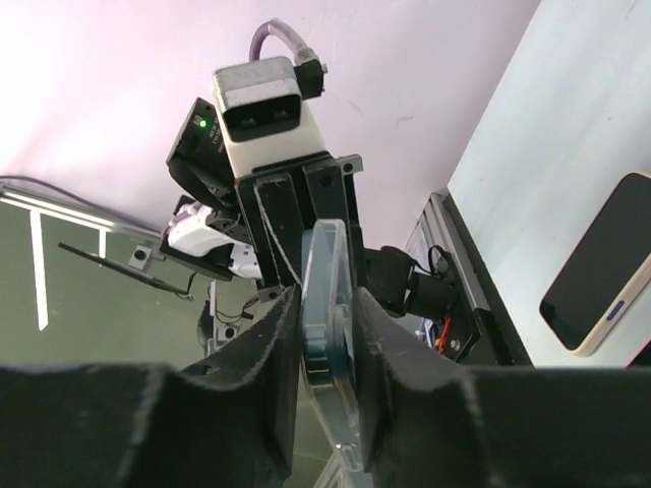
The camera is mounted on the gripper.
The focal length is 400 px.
Tell me the depth offset from point 287,232 to point 183,46. Report lengths in centimetres. Answer: 47.5 cm
What's the distance between point 461,276 and point 68,32 (centimetres)? Answer: 79.2 cm
How far does point 68,32 lie from the point of view of this shot (centimetres)? Answer: 70.1 cm
